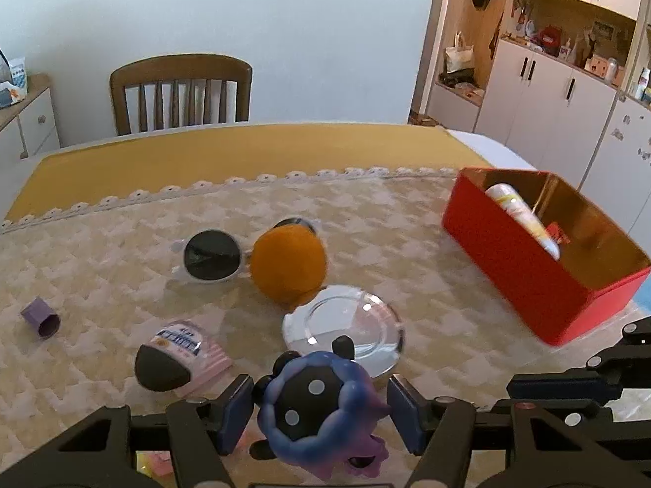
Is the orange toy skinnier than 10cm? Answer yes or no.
yes
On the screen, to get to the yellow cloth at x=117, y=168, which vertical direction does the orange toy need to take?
up
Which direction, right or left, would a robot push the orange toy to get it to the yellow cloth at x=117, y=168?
left
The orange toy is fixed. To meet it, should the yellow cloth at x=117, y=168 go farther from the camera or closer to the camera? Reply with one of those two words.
closer
